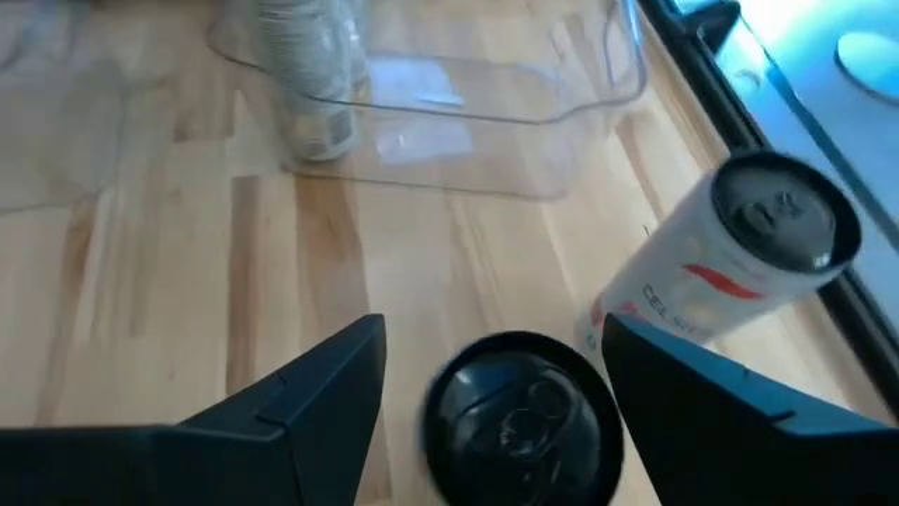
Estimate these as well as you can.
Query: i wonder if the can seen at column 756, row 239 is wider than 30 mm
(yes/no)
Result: Yes
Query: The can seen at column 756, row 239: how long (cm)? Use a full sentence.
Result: In the real world, the longest dimension of the can seen at column 756, row 239 is about 14.5 cm.
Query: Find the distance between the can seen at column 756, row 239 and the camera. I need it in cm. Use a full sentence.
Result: Measured from the camera, the can seen at column 756, row 239 is 16.1 cm away.
